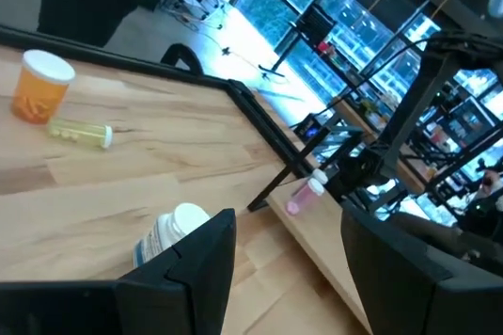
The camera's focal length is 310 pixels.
With a dark bar growing down from the image's top, would the yellow vial at x=76, y=132 stay uncovered longer than the orange vial at x=47, y=74?
A. yes
B. no
Answer: A.
When handing tools across in bottom-to-top image order, which of the orange vial at x=47, y=74 or the yellow vial at x=76, y=132 passes over first?
A. the orange vial
B. the yellow vial
Answer: B.
